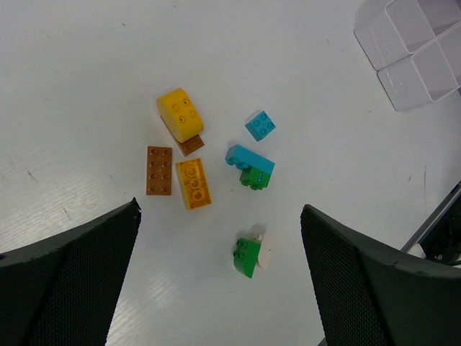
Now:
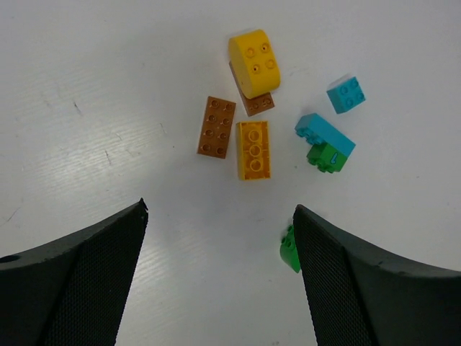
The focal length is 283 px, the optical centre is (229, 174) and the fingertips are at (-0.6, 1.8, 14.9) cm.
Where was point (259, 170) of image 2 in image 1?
[201, 199]
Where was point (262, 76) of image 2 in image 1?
[188, 124]
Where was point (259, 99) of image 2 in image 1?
[190, 141]
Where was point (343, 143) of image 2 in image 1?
[264, 164]
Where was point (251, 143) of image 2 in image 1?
[191, 178]
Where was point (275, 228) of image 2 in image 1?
[225, 244]
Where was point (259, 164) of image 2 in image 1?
[201, 194]
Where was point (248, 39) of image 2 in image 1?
[171, 97]
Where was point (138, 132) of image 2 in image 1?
[91, 186]
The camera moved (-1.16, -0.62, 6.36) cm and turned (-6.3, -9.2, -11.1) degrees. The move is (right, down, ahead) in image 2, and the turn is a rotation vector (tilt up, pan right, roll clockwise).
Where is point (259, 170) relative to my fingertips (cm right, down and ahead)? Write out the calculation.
In image 1: (201, 199)
Lens distortion: small
With the camera's turn undone = (201, 199) rotated by (6.3, 9.2, 11.1) degrees = (245, 166)
Shift in x = 245 - 259 = -14 px
Pixels from centre = 245 - 229 = 16 px
Depth = (focal length * move right - pixels from centre * move ahead) / shift = (283 * (-1.16) - 16 * 6.36) / (-14) = (-328.28 - 101.76) / (-14) = -430.04 / (-14) = 30.7 cm
Right of the camera = (x - centre x) * depth / focal length = (259 - 229) * 30.7 / 283 = 3.3 cm
Down from the camera = (y - centre y) * depth / focal length = (170 - 174) * 30.7 / 283 = -0.4 cm
From the fingertips = (right, down, depth) - fingertips = (3.3, -0.4, 30.7) - (-0.6, 1.8, 14.9) = (3.9, -2.2, 15.8) cm
Would the fingertips close on that exact spot? no
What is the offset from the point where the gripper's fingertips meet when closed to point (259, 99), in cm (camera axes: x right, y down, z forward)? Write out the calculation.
In image 1: (190, 141)
Lens distortion: small
With the camera's turn undone = (190, 141) rotated by (6.3, 9.2, 11.1) degrees = (245, 107)
Shift in x = 245 - 259 = -14 px
Pixels from centre = 245 - 229 = 16 px
Depth = (focal length * move right - pixels from centre * move ahead) / shift = (283 * (-1.16) - 16 * 6.36) / (-14) = (-328.28 - 101.76) / (-14) = -430.04 / (-14) = 30.7 cm
Right of the camera = (x - centre x) * depth / focal length = (259 - 229) * 30.7 / 283 = 3.3 cm
Down from the camera = (y - centre y) * depth / focal length = (99 - 174) * 30.7 / 283 = -8.1 cm
From the fingertips = (right, down, depth) - fingertips = (3.3, -8.1, 30.7) - (-0.6, 1.8, 14.9) = (3.9, -9.9, 15.8) cm
Would the fingertips close on that exact spot? no
